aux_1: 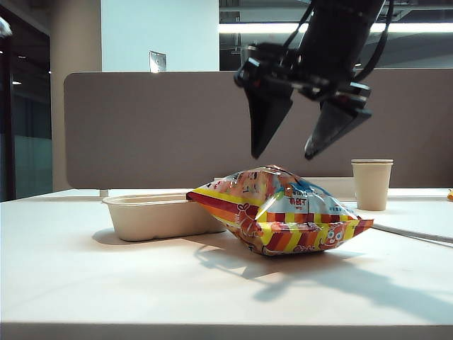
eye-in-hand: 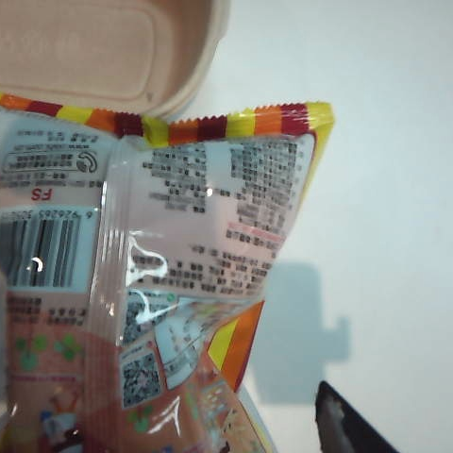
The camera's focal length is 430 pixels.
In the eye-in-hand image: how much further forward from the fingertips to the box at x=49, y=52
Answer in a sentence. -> The along-axis distance from the fingertips to the box at x=49, y=52 works out to 174 mm.
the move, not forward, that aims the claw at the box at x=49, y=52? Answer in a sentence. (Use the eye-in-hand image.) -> To line the gripper up with the box at x=49, y=52, it should move 66 mm left and 41 mm up.
